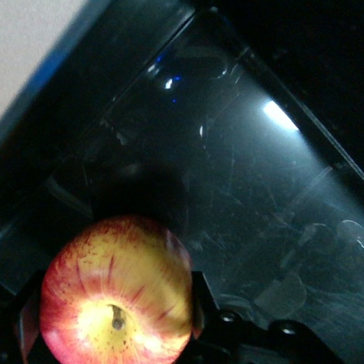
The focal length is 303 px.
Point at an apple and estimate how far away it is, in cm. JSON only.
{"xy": [116, 295], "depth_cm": 12.1}
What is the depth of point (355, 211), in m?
0.165
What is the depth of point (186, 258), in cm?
14.9
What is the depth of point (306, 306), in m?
0.191
